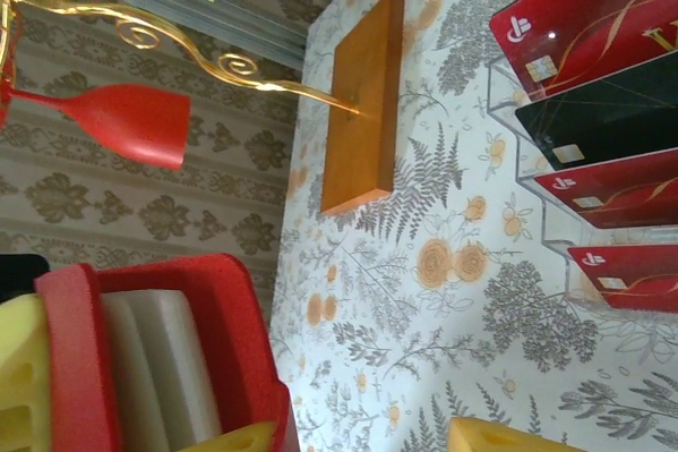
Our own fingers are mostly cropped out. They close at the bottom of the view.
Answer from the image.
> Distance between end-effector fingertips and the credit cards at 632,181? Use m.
around 0.141 metres
